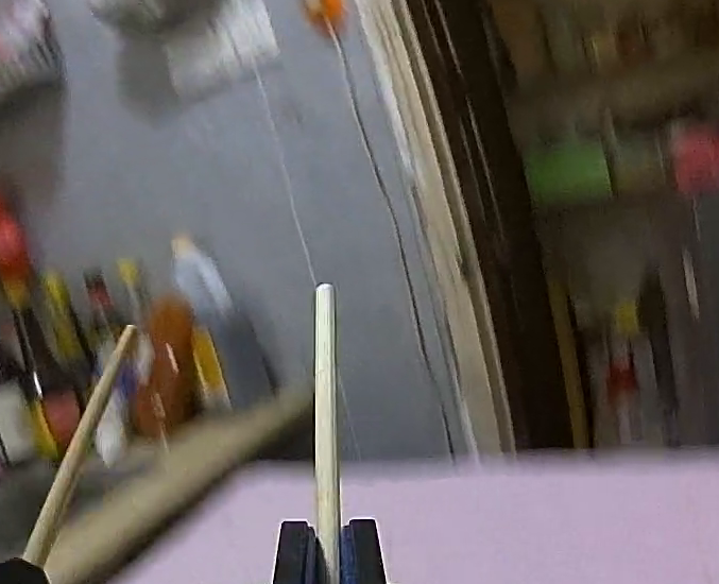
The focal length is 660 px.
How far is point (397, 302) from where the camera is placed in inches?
33.78

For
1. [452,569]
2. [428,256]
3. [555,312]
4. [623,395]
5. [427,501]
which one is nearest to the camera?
[452,569]

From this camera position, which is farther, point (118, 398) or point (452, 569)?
point (118, 398)

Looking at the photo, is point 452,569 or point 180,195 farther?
point 180,195

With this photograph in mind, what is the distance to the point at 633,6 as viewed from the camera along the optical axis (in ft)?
5.916

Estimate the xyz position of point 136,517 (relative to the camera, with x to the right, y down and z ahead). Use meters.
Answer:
(-0.217, 0.217, 0.584)

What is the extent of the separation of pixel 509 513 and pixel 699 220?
0.834 metres

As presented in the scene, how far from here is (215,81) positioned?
0.882m

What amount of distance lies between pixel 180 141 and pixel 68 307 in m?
0.332

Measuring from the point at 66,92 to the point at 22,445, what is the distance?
1.905ft

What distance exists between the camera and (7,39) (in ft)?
3.001

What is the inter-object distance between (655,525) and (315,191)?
0.630 m

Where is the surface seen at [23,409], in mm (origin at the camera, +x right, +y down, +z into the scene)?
(-501, 166, 875)

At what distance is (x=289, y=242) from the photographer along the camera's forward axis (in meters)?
0.896

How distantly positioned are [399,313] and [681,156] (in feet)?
4.037

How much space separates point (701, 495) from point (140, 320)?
2.789 ft

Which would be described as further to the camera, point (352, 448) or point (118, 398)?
point (352, 448)

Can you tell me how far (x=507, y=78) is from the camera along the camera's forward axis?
6.491ft

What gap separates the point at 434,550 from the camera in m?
0.395

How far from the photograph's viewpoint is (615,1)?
1821 mm

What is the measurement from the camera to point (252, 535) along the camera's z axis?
474 millimetres

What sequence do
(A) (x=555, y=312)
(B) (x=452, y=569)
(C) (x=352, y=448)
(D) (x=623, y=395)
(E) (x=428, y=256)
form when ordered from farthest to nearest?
(A) (x=555, y=312), (D) (x=623, y=395), (C) (x=352, y=448), (E) (x=428, y=256), (B) (x=452, y=569)

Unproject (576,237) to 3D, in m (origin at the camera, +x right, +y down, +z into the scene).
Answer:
(0.690, -0.185, 2.008)
